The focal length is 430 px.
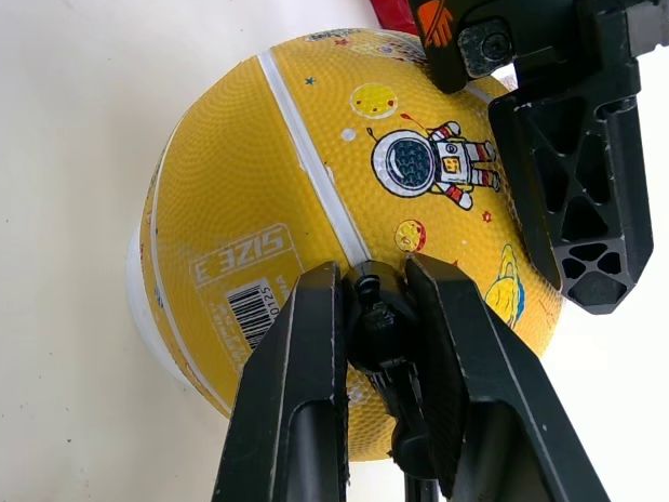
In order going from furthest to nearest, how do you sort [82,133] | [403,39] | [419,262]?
[82,133]
[403,39]
[419,262]

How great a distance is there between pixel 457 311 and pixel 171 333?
0.086 meters

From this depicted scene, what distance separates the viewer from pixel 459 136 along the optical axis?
0.365 feet

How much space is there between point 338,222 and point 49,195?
13.4cm

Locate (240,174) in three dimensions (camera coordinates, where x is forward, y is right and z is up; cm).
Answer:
(10.7, -2.4, 1.9)

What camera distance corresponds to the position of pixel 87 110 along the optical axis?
0.190 metres

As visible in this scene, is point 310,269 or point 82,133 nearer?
point 310,269

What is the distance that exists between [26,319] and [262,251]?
10.7 centimetres

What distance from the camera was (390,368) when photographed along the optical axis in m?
0.082

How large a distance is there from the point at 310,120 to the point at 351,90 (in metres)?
0.014

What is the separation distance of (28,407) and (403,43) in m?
0.171

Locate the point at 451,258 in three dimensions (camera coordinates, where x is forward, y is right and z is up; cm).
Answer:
(10.6, 2.9, -0.2)

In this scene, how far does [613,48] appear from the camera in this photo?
82 millimetres

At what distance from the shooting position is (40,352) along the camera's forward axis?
15.1 cm

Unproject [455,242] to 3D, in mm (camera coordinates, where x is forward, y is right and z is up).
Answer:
(107, 30, 2)

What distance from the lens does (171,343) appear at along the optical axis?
0.125m

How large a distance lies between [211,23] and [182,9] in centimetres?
2.3

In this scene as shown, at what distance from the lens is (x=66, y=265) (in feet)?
0.541

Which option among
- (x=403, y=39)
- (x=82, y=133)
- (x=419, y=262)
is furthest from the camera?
(x=82, y=133)

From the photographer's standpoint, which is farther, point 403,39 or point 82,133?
point 82,133

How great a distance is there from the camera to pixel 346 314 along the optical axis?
86 mm

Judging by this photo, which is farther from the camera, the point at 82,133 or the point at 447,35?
the point at 82,133

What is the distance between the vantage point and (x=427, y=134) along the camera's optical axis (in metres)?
0.108
